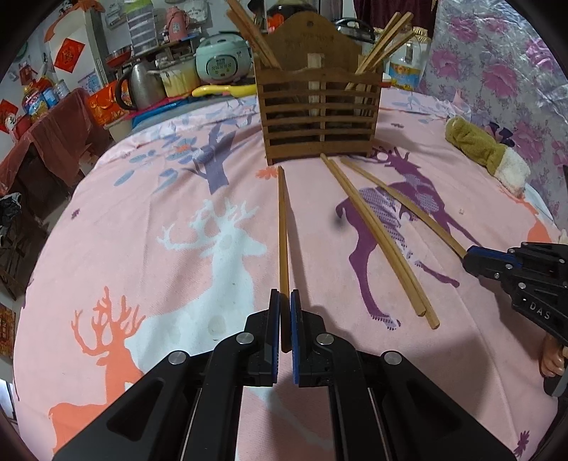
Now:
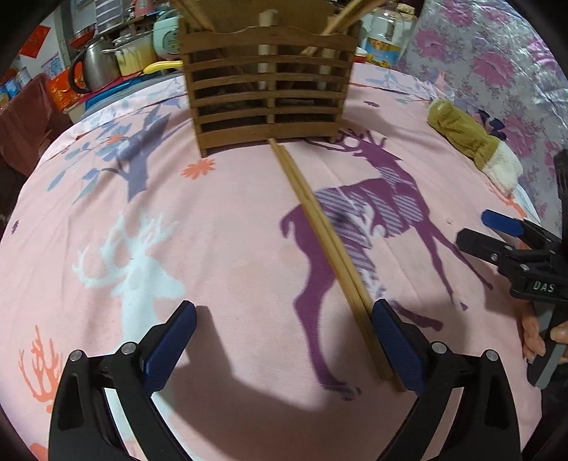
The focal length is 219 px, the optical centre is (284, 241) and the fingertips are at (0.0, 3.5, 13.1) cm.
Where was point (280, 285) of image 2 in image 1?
[337, 247]
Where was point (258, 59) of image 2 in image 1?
[312, 92]
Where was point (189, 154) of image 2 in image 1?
[257, 162]
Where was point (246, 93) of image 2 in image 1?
[305, 117]
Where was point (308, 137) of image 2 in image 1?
[349, 153]
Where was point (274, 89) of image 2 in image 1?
[324, 115]
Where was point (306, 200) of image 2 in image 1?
[353, 195]
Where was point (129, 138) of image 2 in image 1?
[201, 148]
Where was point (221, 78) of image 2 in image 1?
[285, 105]
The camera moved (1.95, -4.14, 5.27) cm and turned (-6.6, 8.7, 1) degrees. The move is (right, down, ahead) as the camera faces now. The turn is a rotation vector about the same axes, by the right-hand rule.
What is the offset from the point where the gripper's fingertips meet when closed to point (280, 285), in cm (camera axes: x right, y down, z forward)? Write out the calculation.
Match in image 1: (337, 247)
Lens distortion: small
Corrected for the turn = (337, 247) rotated by (6.6, -8.7, -1) degrees = (303, 221)
Shift in y = 221 - 285 = -64 px
Pixels from centre = 221 - 241 = -20 px
Depth = (focal length * move down - pixels from centre * move ahead) / shift = (219 * (-4.14) - (-20) * 5.27) / (-64) = (-906.66 - (-105.4)) / (-64) = -801.26 / (-64) = 12.5 cm
Right of the camera = (x - centre x) * depth / focal length = (280 - 284) * 12.5 / 219 = -0.2 cm
Down from the camera = (y - centre y) * depth / focal length = (285 - 241) * 12.5 / 219 = 2.5 cm
Offset = (right, down, depth) - fingertips = (-0.2, 2.5, 12.5) - (0.0, 3.5, 13.1) = (-0.2, -1.0, -0.6) cm
Would closing now pinch that exact spot? yes
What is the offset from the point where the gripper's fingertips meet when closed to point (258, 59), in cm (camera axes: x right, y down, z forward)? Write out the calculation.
Match in image 1: (312, 92)
Lens distortion: too large to triangulate
Depth: about 12.4 cm
Right of the camera: about -2.0 cm
Down from the camera: about -14.0 cm
Offset = (right, down, depth) - fingertips = (-2.0, -14.0, 12.4) - (0.0, 3.5, 13.1) = (-2.0, -17.5, -0.7) cm
Would closing now pinch that exact spot? no
